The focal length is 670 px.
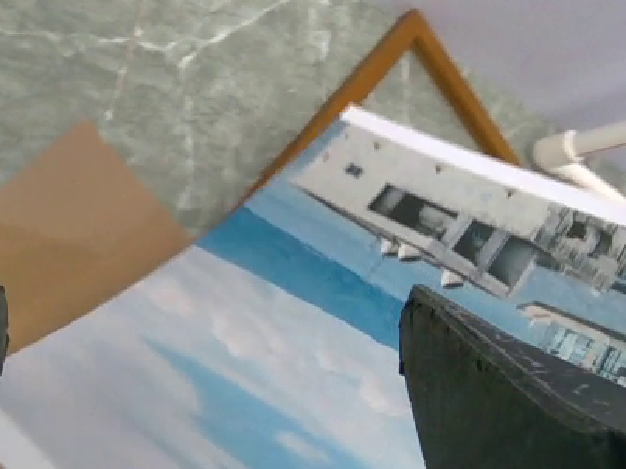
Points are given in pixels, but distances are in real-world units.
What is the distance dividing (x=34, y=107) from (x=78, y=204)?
0.222 ft

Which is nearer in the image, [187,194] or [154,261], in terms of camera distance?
[154,261]

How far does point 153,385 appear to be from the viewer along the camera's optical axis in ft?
0.931

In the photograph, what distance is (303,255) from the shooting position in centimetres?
35.1

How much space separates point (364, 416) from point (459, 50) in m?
0.496

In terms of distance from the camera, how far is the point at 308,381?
0.994 feet

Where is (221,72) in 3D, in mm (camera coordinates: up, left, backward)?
(124, 71, -506)

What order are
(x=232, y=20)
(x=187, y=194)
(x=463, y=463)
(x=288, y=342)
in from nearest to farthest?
(x=463, y=463) → (x=288, y=342) → (x=187, y=194) → (x=232, y=20)

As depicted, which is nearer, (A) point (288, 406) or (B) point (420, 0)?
(A) point (288, 406)

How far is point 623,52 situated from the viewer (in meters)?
0.670

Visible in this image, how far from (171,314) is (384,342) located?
0.331 feet

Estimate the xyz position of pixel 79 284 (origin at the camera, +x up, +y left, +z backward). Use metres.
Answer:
(-0.031, 0.145, -0.404)

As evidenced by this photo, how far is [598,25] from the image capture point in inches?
25.11

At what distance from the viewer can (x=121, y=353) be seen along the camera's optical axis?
0.967 feet

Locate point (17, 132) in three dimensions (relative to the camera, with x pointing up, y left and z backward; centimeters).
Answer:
(6.3, 18.4, -39.7)

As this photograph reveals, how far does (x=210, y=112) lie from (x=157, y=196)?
0.271ft

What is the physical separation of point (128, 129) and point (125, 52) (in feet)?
0.187

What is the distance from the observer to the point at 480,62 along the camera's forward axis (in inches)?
28.02

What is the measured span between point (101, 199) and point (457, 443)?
35.1 cm

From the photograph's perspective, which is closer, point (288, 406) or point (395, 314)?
point (288, 406)

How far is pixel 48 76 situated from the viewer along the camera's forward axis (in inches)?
16.37

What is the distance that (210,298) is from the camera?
1.071 feet

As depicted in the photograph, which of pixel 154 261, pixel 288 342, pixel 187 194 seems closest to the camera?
pixel 288 342
